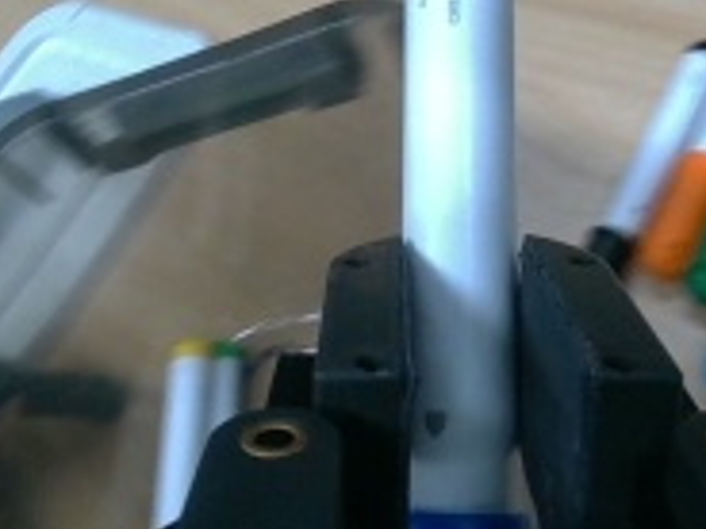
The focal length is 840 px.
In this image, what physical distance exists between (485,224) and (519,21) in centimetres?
29.3

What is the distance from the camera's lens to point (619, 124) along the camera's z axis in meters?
0.324

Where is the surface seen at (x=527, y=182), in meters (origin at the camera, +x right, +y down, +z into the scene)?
(0.069, -0.033, 0.328)

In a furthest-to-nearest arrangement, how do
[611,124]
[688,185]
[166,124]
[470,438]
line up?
[611,124] → [688,185] → [166,124] → [470,438]

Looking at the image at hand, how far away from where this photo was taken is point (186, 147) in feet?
0.878

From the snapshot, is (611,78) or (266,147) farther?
(611,78)

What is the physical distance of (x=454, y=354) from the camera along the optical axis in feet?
0.320

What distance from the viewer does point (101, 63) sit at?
1.506 feet

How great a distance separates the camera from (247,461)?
0.223 ft

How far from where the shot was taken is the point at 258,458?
69mm

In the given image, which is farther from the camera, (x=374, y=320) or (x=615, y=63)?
(x=615, y=63)

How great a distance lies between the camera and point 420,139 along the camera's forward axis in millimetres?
107

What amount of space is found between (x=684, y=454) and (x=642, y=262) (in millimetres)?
226

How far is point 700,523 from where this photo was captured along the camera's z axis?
63 millimetres

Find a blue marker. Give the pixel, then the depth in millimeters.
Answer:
(454, 162), 103 millimeters

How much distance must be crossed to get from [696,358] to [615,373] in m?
0.218

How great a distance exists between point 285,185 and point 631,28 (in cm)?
16.3

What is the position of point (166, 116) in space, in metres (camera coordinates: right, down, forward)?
(-0.056, -0.045, 0.254)
